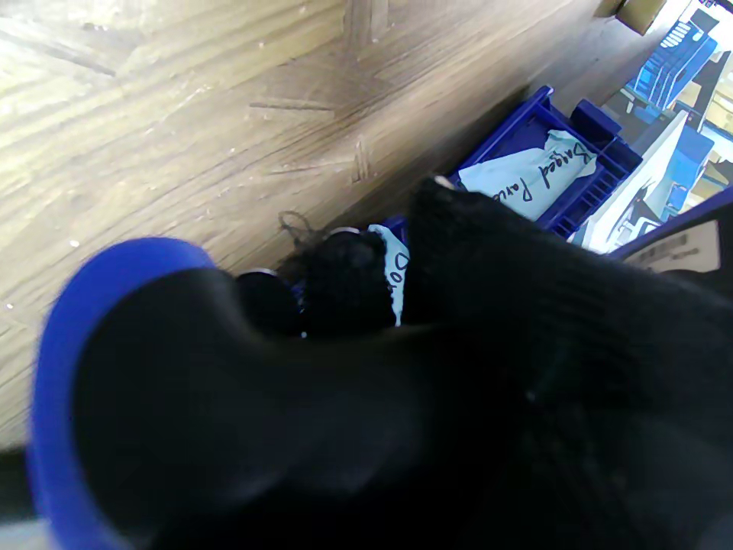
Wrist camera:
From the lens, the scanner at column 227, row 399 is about 6.6 centimetres away.
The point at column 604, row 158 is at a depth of 40.9 centimetres.
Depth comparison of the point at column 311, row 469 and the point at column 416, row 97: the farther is the point at column 416, row 97.
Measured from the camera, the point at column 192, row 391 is 6.6 centimetres away.
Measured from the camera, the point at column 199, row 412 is 6.4 centimetres away.
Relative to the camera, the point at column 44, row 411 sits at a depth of 6.8 centimetres.
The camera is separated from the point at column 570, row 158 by 41.8 centimetres.
